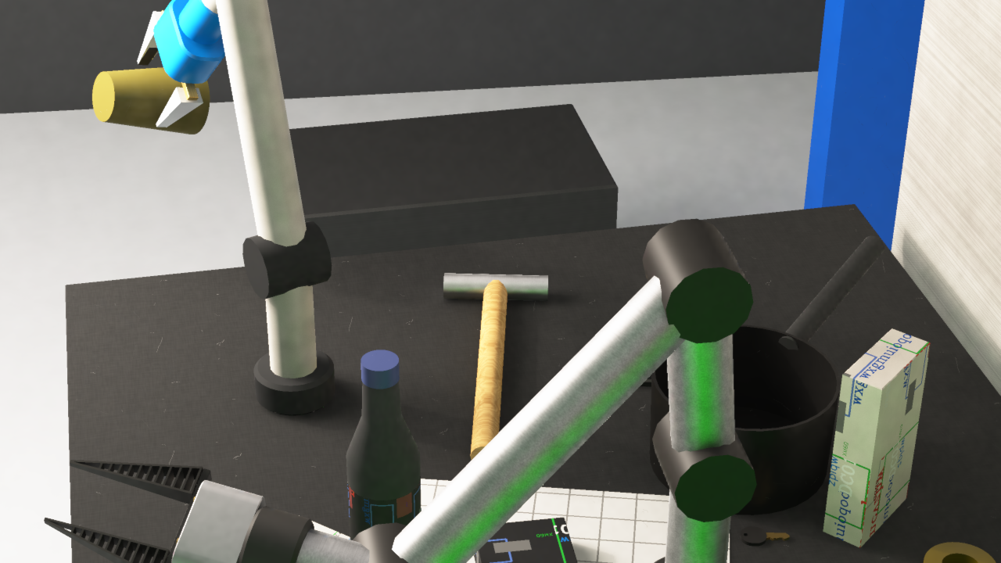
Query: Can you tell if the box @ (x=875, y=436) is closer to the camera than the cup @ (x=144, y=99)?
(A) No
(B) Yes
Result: B
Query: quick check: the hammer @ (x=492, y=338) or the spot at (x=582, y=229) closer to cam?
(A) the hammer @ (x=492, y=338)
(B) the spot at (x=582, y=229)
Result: A
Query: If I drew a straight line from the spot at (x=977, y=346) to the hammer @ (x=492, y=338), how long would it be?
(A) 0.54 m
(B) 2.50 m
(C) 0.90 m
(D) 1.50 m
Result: A
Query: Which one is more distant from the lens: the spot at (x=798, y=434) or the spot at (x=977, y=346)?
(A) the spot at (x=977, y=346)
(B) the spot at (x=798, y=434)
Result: A
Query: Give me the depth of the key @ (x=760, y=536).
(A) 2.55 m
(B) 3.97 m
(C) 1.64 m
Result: C
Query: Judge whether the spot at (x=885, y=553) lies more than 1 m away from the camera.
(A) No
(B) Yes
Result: B
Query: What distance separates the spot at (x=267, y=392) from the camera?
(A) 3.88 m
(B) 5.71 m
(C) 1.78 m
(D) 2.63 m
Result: C
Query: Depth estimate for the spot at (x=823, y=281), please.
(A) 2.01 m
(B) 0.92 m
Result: A
